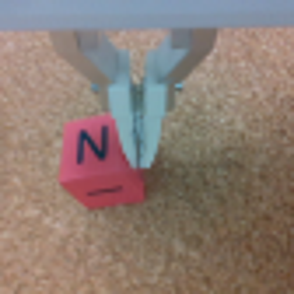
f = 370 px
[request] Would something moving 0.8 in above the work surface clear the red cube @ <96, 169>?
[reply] No
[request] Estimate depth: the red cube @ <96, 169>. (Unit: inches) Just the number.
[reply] 6.3
